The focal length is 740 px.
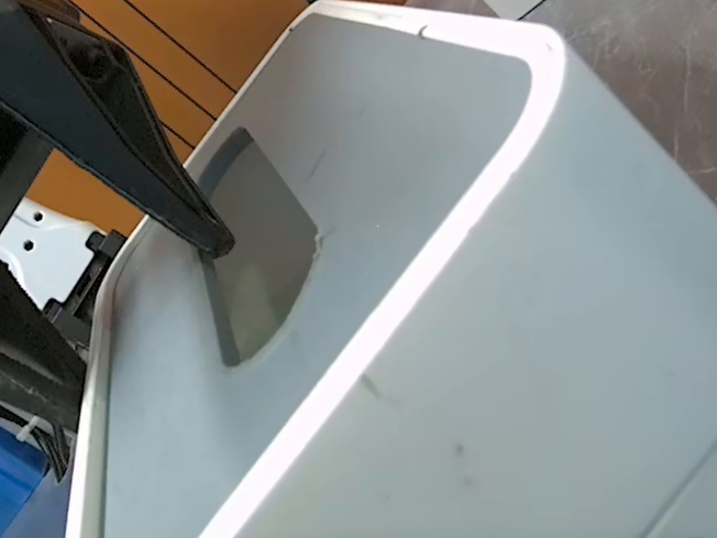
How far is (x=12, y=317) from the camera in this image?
0.690ft

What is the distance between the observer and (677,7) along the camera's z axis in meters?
0.406

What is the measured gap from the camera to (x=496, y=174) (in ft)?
0.332

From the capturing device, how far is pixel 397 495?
111 millimetres

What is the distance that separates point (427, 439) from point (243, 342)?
0.045 metres

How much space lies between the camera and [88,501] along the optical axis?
5.77 inches

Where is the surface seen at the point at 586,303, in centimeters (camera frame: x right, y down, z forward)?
(3.2, 0.4, 11.0)

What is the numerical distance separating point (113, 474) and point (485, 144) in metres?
0.097

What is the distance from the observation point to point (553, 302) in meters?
0.109

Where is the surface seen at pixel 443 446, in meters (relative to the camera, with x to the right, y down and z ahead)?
(0.011, 0.023, 0.111)

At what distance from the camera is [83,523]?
0.142m

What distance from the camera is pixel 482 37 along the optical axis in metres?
0.127

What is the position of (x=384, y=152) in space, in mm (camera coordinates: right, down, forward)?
(4, -21, 138)

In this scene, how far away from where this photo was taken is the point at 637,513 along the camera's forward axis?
12.8 cm

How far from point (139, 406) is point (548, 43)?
110 mm
